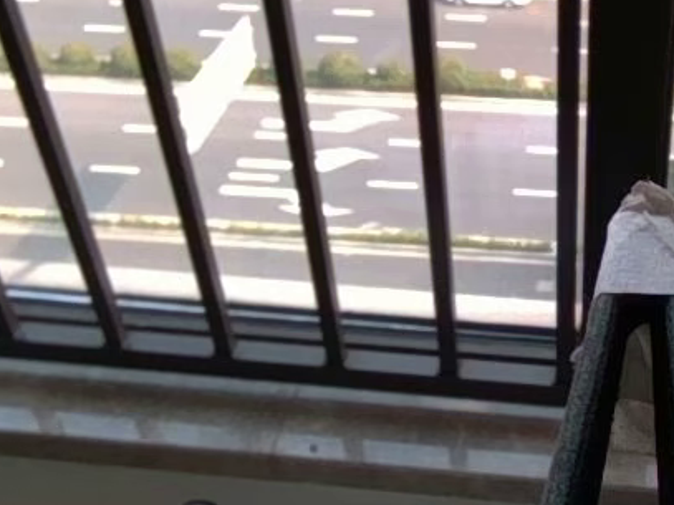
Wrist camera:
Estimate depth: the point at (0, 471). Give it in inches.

55.9 in.

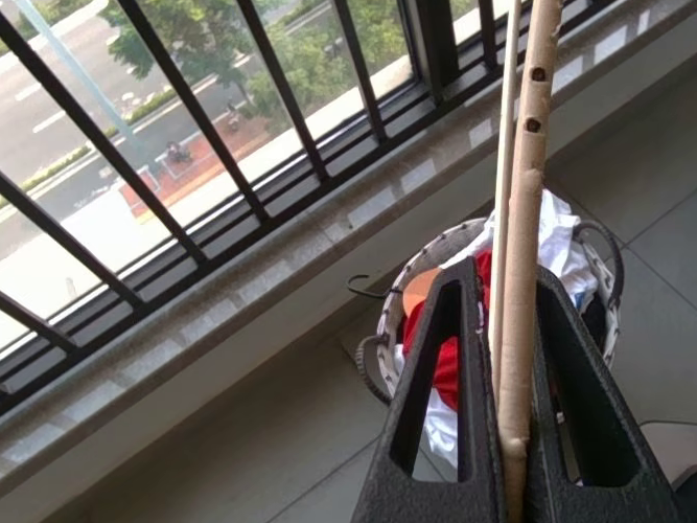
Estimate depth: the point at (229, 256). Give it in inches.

49.5 in.

